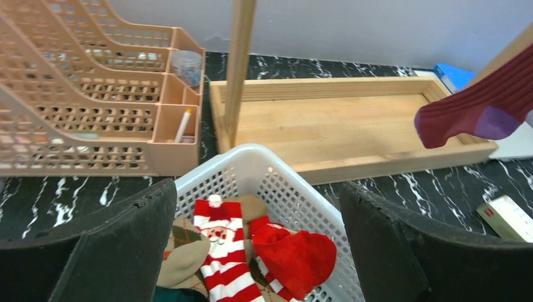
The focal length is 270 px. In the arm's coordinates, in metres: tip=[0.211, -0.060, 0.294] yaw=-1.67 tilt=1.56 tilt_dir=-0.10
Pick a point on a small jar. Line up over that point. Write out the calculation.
Small jar: pixel (186, 66)
Spot straight below the gripper: (231, 283)
Error right in the image ≈ -0.114 m
Error up in the image ≈ 0.374 m
Image right, in the arm's axes = (cos(yaw), sin(yaw)) = (cos(-1.67), sin(-1.67)) = (-0.099, -0.995)
Image up, in the arm's axes = (-sin(yaw), cos(yaw)) = (0.995, -0.099)
Move = error right * image right + error up * image up = -0.114 * (-0.099, -0.995) + 0.374 * (0.995, -0.099) = (0.383, 0.076) m
New position = tip + move = (0.211, -0.060) + (0.383, 0.076) = (0.594, 0.016) m
Length of the move = sqrt(0.383^2 + 0.076^2) = 0.390 m
Lined up already (within 0.02 m)? 0.390 >= 0.02, so no
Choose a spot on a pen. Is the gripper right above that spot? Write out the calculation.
Pen: pixel (183, 123)
Spot straight below the gripper: (231, 283)
Error right in the image ≈ -0.098 m
Error up in the image ≈ 0.240 m
Image right, in the arm's axes = (cos(yaw), sin(yaw)) = (cos(-1.67), sin(-1.67)) = (-0.099, -0.995)
Image up, in the arm's axes = (-sin(yaw), cos(yaw)) = (0.995, -0.099)
Move = error right * image right + error up * image up = -0.098 * (-0.099, -0.995) + 0.240 * (0.995, -0.099) = (0.249, 0.074) m
New position = tip + move = (0.211, -0.060) + (0.249, 0.074) = (0.460, 0.014) m
Length of the move = sqrt(0.249^2 + 0.074^2) = 0.260 m
Lined up (within 0.02 m)? 0.260 >= 0.02, so no
